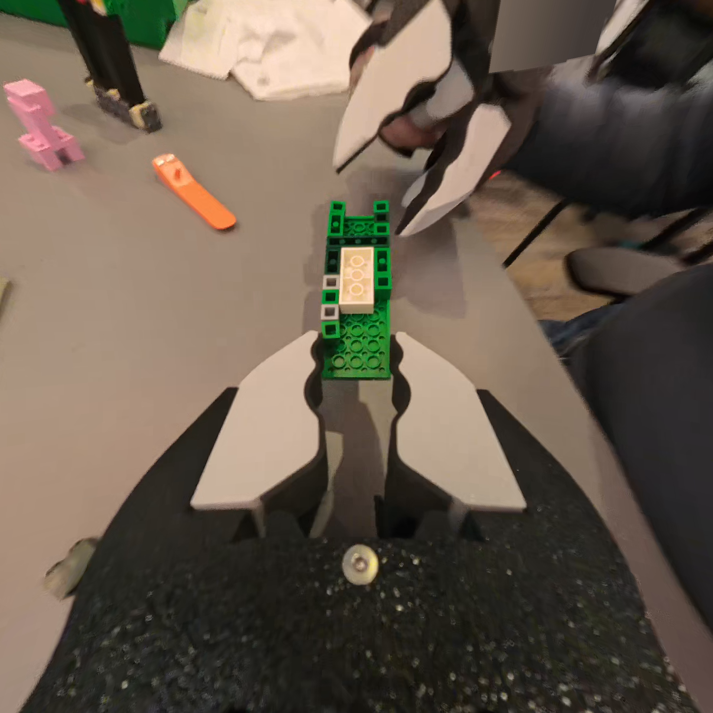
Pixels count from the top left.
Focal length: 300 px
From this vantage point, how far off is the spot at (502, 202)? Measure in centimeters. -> About 166.7 centimeters.
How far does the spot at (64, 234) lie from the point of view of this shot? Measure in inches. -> About 7.0 inches.
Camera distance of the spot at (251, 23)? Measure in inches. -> About 12.1 inches.
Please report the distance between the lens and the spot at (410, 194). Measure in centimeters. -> About 23.8 centimeters.
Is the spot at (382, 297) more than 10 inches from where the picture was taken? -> No.
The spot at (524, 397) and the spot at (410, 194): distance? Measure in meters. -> About 0.176 meters.
